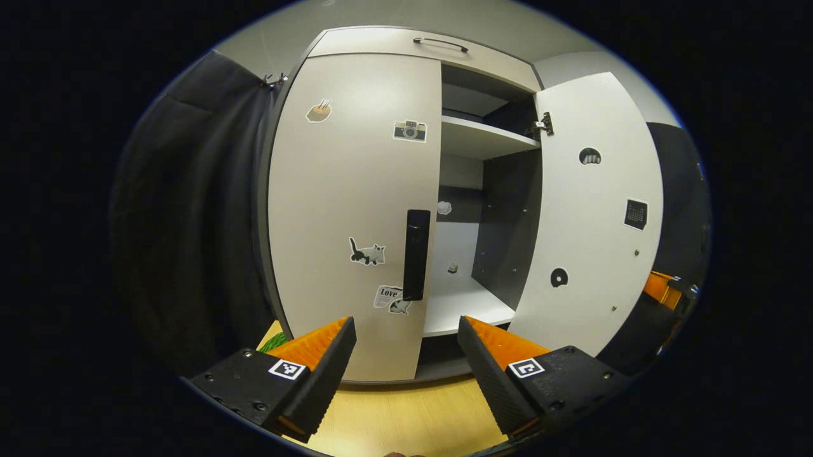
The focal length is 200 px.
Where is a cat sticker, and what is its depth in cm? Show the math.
Position in the image: (368, 256)
Opposite edges: (351, 249), (384, 258)
Span in pixels = √((384 - 351)² + (258 - 249)²) = 34 px
True span ≈ 5.0 cm
Distance = focal length × true span / span in pixels = 200 × 5.0 / 34 = 29.4 cm
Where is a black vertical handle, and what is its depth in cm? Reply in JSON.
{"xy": [419, 216], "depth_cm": 24.8}
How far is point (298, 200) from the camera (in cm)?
24.7
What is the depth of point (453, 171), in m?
0.539
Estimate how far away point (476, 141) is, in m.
0.362
